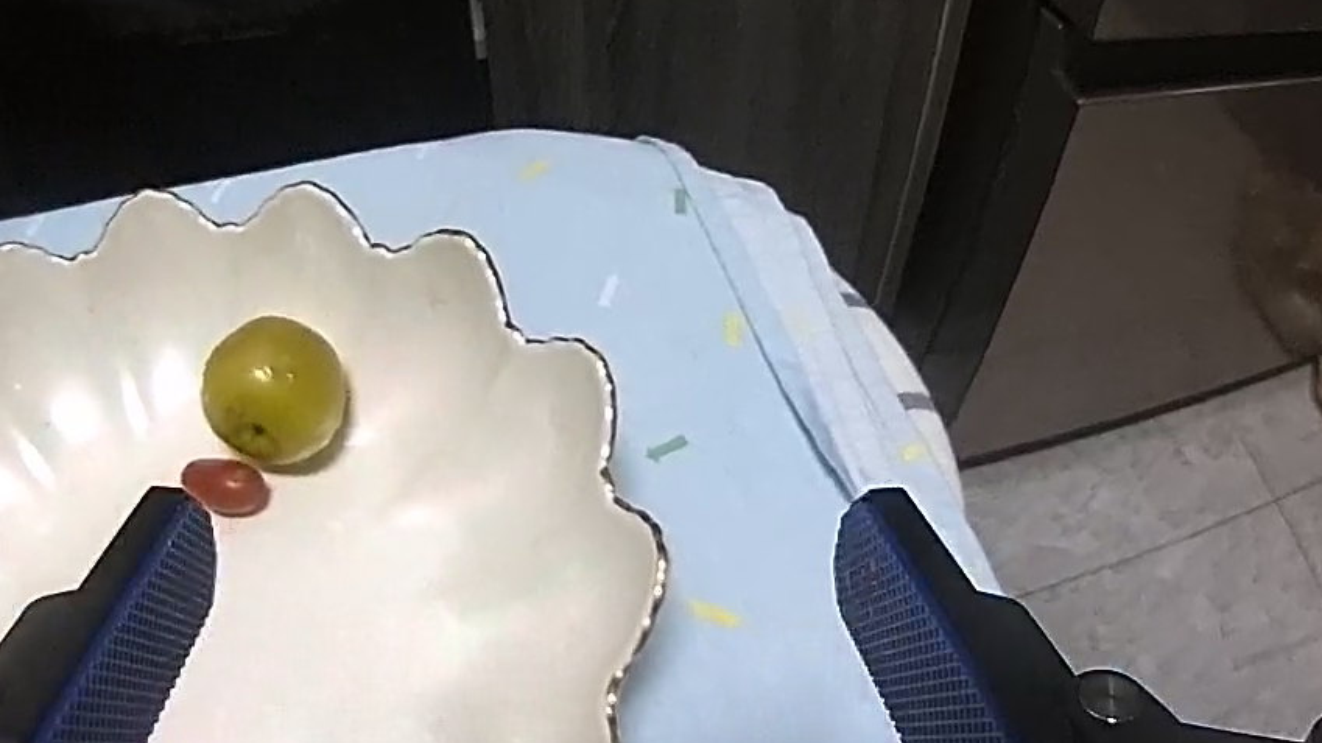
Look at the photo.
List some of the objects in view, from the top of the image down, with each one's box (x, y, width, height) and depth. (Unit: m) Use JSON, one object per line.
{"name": "green round fruit", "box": [201, 315, 148, 154], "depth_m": 0.292}
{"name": "red date", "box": [181, 458, 88, 61], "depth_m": 0.296}

